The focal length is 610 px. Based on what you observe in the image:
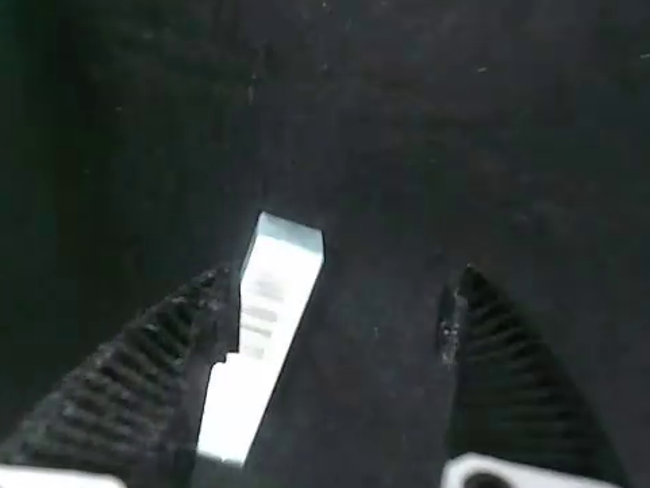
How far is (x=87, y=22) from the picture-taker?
5.28 inches

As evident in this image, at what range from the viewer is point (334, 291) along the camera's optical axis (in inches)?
6.26

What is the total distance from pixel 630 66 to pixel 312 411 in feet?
0.381

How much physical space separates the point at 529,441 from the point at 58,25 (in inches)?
4.96

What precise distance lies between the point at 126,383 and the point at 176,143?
6.6cm

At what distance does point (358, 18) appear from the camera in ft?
0.443

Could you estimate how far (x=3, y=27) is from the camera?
13.4 cm

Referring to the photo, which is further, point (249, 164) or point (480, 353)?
point (249, 164)

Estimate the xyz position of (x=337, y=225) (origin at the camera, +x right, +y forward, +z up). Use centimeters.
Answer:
(0.3, 15.3, 0.5)

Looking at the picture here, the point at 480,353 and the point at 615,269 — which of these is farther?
the point at 615,269

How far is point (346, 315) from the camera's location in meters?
0.162

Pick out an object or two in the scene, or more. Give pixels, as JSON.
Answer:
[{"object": "white strip", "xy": [262, 348]}]

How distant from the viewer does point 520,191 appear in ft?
0.493

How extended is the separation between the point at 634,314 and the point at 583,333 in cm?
1.3

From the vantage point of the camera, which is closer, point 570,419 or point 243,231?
point 570,419

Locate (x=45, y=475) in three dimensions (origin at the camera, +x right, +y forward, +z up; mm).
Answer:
(-36, 78, -29)

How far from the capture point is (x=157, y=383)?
9.9 centimetres

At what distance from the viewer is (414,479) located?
180 mm
